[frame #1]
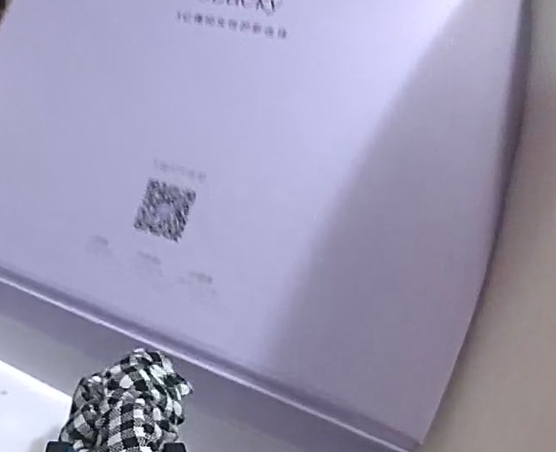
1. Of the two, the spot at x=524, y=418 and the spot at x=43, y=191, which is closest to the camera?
In the comparison between the spot at x=524, y=418 and the spot at x=43, y=191, the closer to the camera is the spot at x=524, y=418.
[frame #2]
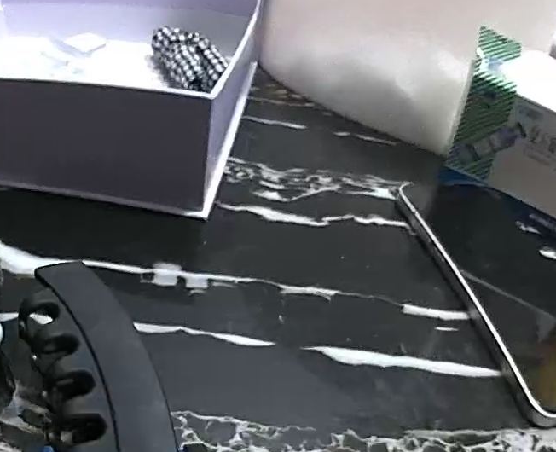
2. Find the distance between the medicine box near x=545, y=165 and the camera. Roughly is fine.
The medicine box near x=545, y=165 has a depth from the camera of 0.28 metres.
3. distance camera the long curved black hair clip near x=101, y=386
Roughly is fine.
From the lens, the long curved black hair clip near x=101, y=386 is about 0.11 metres away.
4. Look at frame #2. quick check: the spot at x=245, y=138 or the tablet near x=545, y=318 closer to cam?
When the spot at x=245, y=138 and the tablet near x=545, y=318 are compared by distance to the camera, the closer is the tablet near x=545, y=318.
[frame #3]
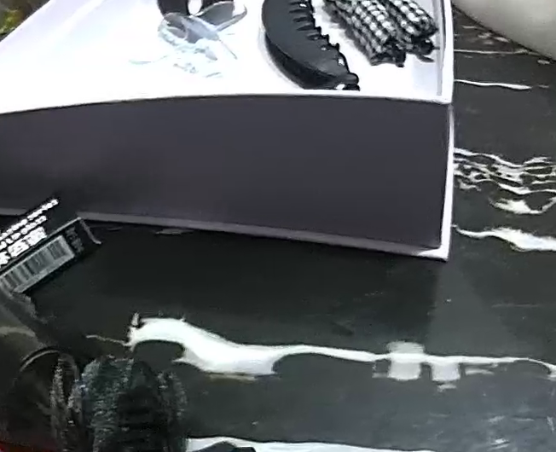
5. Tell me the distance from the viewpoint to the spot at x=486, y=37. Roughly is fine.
Judging by eye, the spot at x=486, y=37 is 0.27 metres from the camera.
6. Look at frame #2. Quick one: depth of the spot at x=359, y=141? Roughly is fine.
Relative to the camera, the spot at x=359, y=141 sits at a depth of 0.33 metres.
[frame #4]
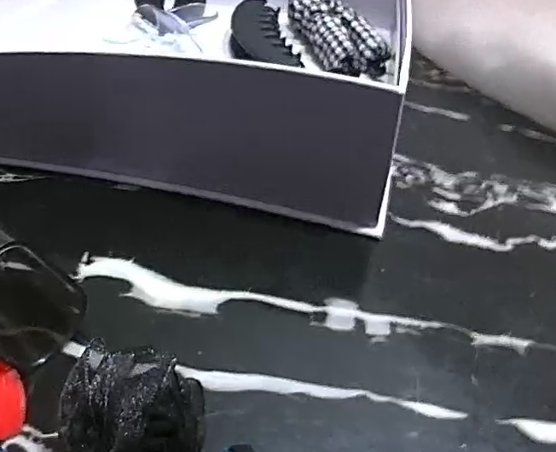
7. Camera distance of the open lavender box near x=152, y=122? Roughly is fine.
Along the camera's viewing axis, the open lavender box near x=152, y=122 is 0.19 metres out.
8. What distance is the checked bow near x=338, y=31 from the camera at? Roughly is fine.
Relative to the camera, the checked bow near x=338, y=31 sits at a depth of 0.28 metres.
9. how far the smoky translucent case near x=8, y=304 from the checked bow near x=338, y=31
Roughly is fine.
The distance from the smoky translucent case near x=8, y=304 to the checked bow near x=338, y=31 is 0.23 metres.
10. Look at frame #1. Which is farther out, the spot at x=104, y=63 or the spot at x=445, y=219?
Ranking the spot at x=104, y=63 and the spot at x=445, y=219 by depth, the farther comes out as the spot at x=104, y=63.
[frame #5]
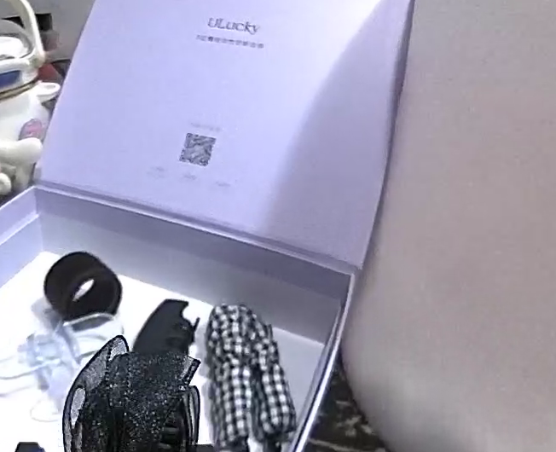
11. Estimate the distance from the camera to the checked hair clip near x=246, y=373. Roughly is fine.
The camera is separated from the checked hair clip near x=246, y=373 by 0.26 metres.
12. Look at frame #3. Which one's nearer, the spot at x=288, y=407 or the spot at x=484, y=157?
The nearer to the camera, of the spot at x=288, y=407 and the spot at x=484, y=157, is the spot at x=288, y=407.
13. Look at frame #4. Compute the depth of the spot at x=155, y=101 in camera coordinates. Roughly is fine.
The camera's distance to the spot at x=155, y=101 comes out to 0.18 metres.
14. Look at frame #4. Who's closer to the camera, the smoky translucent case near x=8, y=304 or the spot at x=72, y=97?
Comparing the smoky translucent case near x=8, y=304 with the spot at x=72, y=97, the nearer to the camera is the smoky translucent case near x=8, y=304.
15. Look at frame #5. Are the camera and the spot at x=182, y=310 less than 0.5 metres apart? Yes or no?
yes
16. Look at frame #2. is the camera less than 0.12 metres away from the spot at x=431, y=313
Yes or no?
no
